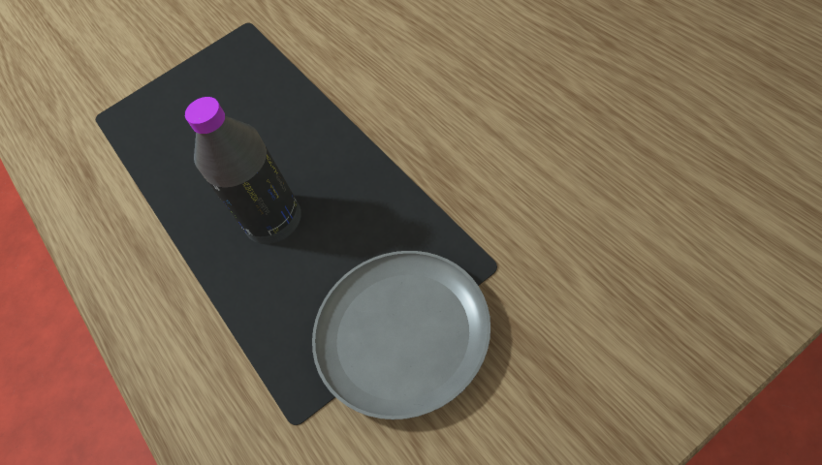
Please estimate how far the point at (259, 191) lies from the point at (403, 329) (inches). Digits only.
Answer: 7.3
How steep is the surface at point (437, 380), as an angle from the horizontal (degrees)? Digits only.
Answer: 0
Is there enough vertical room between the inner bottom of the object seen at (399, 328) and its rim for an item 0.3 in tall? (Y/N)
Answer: Y.
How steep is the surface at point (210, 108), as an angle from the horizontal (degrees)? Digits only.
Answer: 1
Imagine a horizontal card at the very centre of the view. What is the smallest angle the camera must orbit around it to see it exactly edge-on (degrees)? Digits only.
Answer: 56
